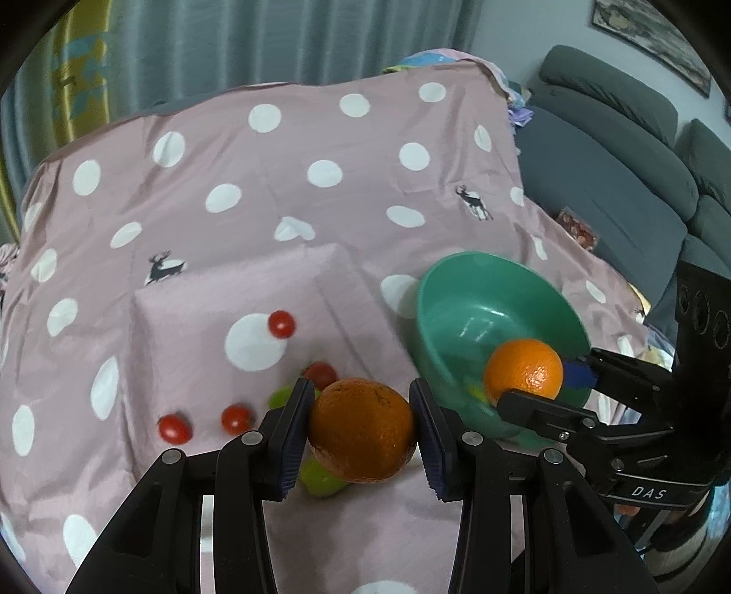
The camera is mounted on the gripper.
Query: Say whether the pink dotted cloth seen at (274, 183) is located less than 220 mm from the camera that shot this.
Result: no
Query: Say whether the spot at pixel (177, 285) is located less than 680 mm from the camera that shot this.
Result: yes
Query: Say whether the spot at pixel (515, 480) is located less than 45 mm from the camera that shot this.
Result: no
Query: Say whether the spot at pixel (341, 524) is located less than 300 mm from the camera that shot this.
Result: yes
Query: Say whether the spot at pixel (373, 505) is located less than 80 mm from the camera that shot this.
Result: no
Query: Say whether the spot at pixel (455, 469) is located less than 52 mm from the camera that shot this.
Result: no
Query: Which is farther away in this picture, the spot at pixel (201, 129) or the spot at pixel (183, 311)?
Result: the spot at pixel (201, 129)
